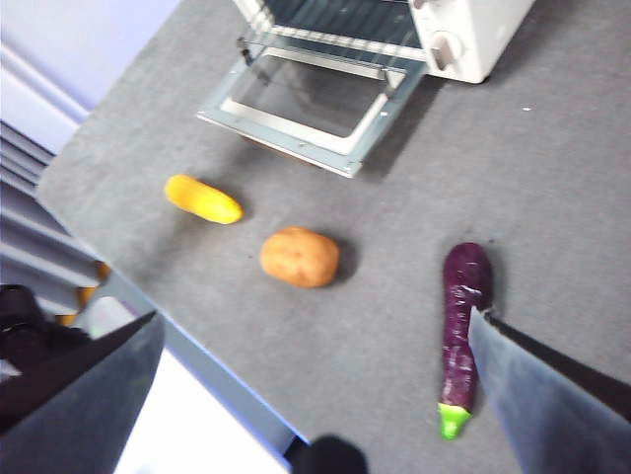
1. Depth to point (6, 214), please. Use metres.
1.425 metres
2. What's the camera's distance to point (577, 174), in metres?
0.430 metres
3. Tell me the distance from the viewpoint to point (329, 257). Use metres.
0.462 metres
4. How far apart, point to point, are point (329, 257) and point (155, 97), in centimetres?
51.2 centimetres
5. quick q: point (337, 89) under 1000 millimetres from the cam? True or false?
true
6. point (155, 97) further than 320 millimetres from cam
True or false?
true
